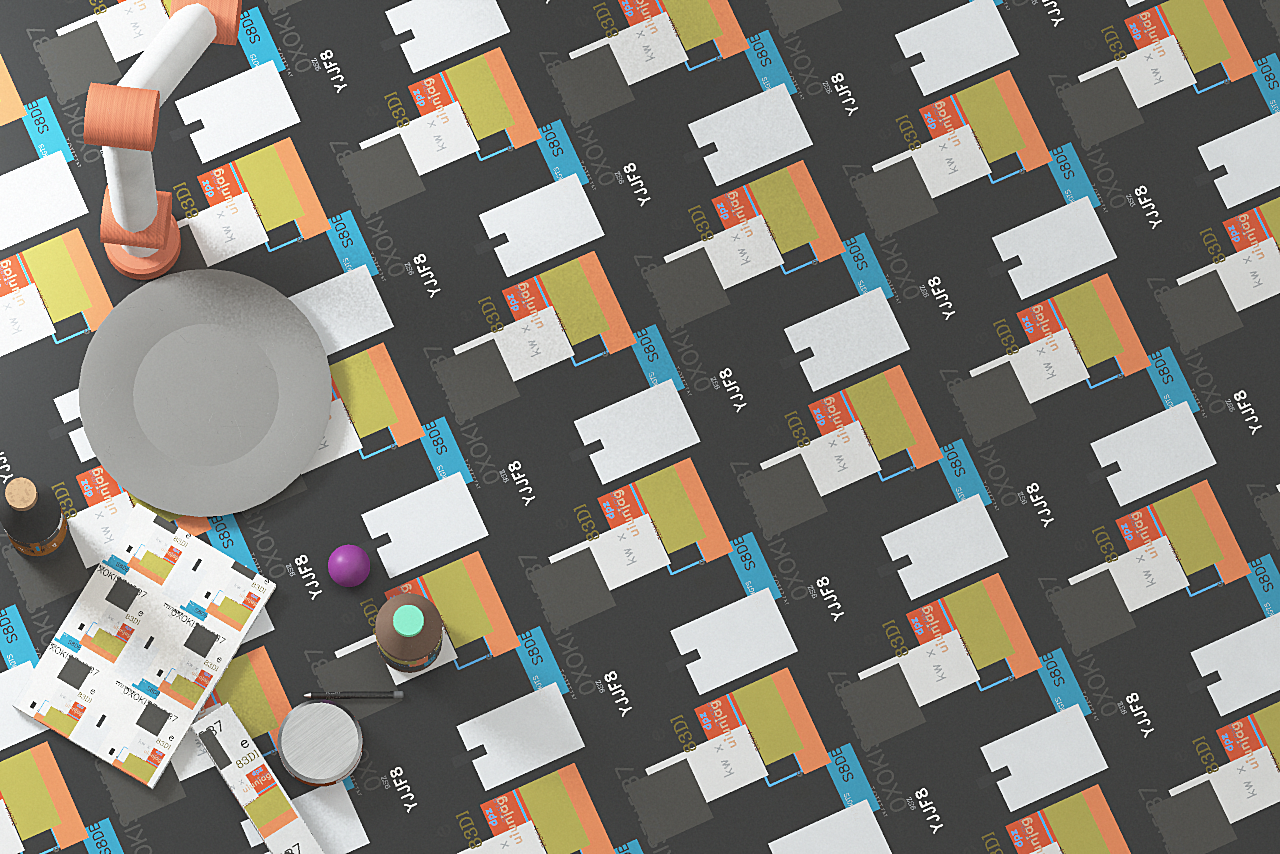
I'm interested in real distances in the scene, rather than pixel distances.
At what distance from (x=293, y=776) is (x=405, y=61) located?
754 millimetres

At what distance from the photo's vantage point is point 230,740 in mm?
4861

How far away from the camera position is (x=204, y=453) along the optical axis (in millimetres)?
4953

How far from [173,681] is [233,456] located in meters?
0.24

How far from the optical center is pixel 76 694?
16.045 feet

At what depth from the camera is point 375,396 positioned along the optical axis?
4.97m

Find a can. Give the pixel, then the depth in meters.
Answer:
(320, 742), 4.869 meters

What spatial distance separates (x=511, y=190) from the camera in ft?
16.48

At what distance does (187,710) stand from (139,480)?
24.0 centimetres

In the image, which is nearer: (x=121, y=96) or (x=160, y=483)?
(x=121, y=96)

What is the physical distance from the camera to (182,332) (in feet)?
16.32

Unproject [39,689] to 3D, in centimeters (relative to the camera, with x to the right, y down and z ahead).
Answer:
(-60.3, 26.4, 489.0)

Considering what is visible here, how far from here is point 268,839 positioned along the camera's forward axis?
15.891 ft

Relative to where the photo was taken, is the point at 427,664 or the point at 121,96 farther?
the point at 427,664

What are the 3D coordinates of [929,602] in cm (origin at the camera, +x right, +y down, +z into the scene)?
(29.5, 17.9, 495.6)

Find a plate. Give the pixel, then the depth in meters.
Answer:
(205, 392), 4.965 meters

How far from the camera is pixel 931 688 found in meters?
4.94

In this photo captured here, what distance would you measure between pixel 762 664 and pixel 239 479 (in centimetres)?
56.3

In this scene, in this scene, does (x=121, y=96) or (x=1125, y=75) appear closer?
(x=121, y=96)
